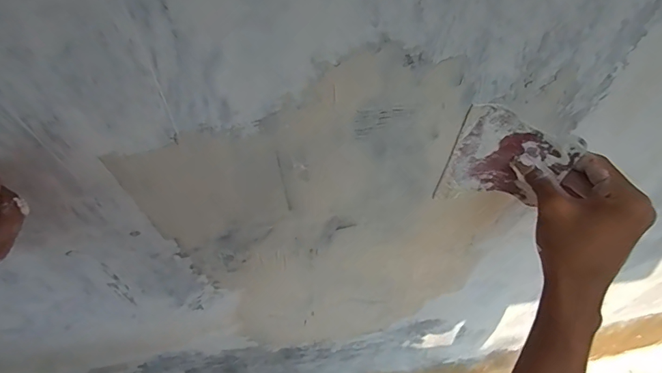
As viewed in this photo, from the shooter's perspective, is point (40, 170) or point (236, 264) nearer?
point (40, 170)

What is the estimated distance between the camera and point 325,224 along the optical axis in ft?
1.348

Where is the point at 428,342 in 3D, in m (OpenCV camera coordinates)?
(0.206, 0.330, 0.820)

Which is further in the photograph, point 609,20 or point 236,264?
point 236,264

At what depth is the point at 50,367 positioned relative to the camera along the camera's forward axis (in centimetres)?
56.1

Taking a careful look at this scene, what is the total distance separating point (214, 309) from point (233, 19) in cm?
40.5

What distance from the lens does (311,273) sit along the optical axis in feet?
1.594

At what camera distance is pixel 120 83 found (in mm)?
242

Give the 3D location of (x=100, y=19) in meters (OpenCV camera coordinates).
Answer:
(-0.127, -0.092, 0.213)

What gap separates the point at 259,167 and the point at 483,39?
196 mm

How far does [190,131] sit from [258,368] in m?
0.598

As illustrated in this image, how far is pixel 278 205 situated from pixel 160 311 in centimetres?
24.8

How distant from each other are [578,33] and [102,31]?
0.320 m

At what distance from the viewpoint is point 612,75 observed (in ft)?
1.075

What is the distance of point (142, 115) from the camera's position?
10.35 inches

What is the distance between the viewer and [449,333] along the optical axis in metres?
0.800

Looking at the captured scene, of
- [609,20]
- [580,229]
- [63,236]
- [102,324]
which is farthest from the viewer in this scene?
[102,324]

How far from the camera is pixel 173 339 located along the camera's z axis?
566 millimetres

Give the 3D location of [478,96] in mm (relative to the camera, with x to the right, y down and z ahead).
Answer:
(120, -73, 313)

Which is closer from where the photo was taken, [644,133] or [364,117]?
[364,117]

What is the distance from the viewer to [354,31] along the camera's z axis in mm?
249

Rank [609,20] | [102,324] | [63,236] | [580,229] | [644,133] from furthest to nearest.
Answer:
[102,324]
[644,133]
[63,236]
[580,229]
[609,20]

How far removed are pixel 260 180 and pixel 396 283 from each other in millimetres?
309
